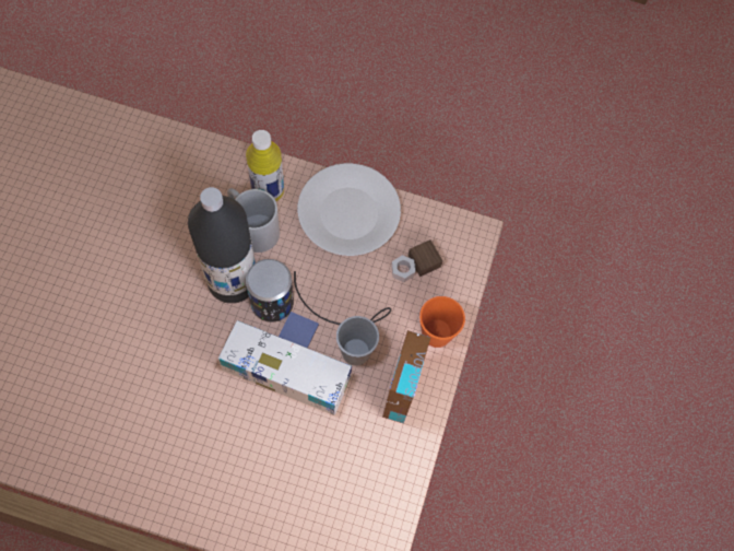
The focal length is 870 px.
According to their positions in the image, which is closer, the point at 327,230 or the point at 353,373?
the point at 353,373

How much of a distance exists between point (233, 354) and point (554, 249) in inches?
50.08

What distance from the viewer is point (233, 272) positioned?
1.384m

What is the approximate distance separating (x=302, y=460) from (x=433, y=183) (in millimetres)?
1245

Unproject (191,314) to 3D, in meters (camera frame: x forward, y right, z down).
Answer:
(1.493, -0.300, 0.066)

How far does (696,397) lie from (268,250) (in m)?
1.323

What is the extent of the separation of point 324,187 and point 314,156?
92.5cm

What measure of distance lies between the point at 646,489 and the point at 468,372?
21.01 inches

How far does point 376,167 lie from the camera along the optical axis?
8.162 feet

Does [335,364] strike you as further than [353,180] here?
No

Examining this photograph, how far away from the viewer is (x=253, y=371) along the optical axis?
4.555 feet

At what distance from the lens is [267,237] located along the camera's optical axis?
1.498 metres

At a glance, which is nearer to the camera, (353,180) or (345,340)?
(345,340)

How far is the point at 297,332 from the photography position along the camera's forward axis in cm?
148.0

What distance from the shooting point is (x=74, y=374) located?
1.445 metres

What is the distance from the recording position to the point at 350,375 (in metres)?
1.430

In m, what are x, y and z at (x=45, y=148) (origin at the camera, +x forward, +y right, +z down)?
(1.603, -0.587, -0.232)

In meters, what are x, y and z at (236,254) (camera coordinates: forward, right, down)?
(1.332, -0.199, -0.033)

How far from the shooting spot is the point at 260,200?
151.4 cm

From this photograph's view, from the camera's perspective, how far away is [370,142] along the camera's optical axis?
2.519 m

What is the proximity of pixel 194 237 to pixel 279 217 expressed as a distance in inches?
11.83
